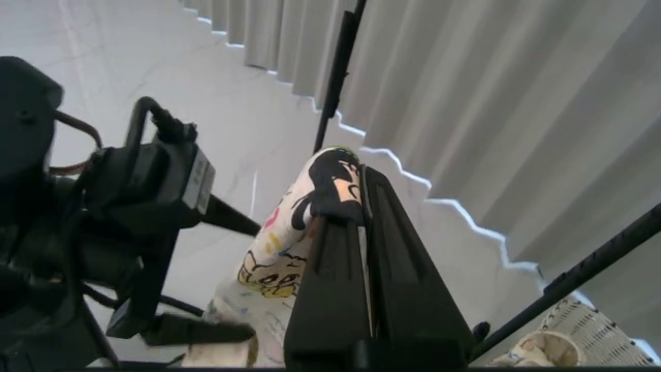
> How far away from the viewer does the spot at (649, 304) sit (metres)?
The spot at (649, 304) sits about 1.10 m away.
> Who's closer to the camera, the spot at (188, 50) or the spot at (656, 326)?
Going with the spot at (656, 326).
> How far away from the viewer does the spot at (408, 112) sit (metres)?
The spot at (408, 112) sits about 1.54 m away.
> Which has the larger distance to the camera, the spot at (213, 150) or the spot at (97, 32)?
The spot at (97, 32), by depth.
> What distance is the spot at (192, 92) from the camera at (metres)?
Its depth is about 1.76 m.
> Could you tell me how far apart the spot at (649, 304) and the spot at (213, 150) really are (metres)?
roughly 1.73 m
